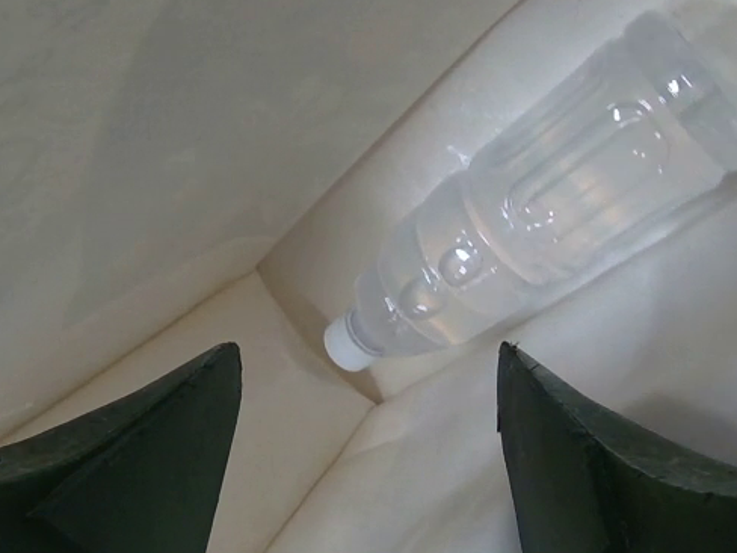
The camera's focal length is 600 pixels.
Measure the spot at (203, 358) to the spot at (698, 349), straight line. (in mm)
158
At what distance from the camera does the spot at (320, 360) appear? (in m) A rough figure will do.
0.35
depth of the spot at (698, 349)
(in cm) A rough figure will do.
19
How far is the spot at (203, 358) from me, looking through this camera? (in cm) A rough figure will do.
13
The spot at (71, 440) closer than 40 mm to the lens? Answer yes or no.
No.
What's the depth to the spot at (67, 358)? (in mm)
225
